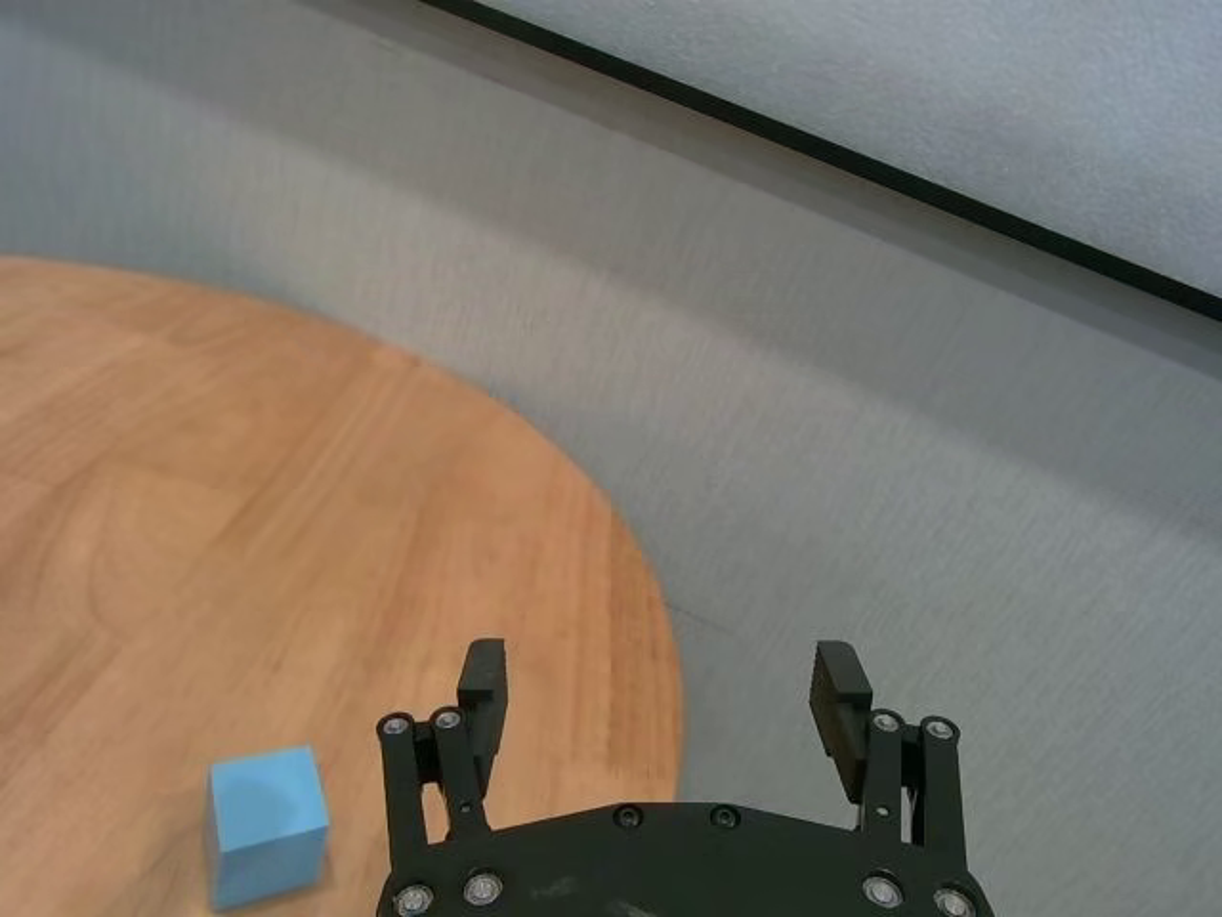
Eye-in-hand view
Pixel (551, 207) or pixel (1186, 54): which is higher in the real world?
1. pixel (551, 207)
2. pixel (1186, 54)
2. pixel (1186, 54)
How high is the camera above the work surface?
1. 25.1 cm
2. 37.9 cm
1. 25.1 cm
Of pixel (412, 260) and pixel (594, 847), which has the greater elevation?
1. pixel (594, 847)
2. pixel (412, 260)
1. pixel (594, 847)
